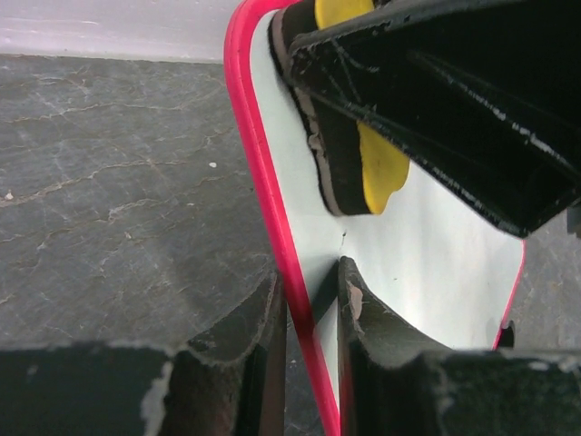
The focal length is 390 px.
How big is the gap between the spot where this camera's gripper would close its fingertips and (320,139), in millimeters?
51

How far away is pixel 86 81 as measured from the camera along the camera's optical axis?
369 millimetres

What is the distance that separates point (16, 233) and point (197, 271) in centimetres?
11.7

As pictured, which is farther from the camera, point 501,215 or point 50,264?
point 50,264

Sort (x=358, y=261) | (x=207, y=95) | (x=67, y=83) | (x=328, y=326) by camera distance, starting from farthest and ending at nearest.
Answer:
(x=207, y=95) → (x=67, y=83) → (x=358, y=261) → (x=328, y=326)

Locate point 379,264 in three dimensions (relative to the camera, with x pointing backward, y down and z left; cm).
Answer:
(-17.3, 2.1, -4.0)

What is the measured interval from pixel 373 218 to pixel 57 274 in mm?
210

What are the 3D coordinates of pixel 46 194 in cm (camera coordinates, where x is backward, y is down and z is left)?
(-28.9, -1.6, 17.2)

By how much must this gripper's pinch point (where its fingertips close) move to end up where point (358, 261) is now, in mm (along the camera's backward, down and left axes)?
(-7, -2, -19)

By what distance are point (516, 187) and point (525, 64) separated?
32 millimetres

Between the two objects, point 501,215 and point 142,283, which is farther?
point 142,283

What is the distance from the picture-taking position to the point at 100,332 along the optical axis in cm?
25.0

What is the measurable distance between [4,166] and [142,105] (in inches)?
5.12

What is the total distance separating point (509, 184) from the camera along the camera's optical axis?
10.0cm

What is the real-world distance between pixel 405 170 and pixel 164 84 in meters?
0.345

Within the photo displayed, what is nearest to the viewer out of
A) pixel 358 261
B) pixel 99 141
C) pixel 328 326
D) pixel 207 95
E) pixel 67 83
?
pixel 328 326

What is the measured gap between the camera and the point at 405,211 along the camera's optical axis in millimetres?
198

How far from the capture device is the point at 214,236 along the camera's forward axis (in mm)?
327

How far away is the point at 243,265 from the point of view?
0.323 meters

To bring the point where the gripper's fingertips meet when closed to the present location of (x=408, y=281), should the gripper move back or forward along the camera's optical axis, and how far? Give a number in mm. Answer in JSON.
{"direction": "forward", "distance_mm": 49}

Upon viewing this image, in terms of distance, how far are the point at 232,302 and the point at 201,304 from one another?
2.4 cm

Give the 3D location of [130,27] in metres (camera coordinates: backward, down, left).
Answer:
(-0.419, -0.198, 0.166)

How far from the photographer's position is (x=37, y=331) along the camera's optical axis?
0.779 feet

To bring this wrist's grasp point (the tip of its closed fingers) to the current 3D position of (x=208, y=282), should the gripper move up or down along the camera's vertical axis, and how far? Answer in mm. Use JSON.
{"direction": "down", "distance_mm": 30}

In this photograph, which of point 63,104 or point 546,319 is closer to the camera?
point 63,104

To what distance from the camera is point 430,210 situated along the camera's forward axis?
225 millimetres

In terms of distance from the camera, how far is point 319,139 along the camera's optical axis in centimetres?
12.2
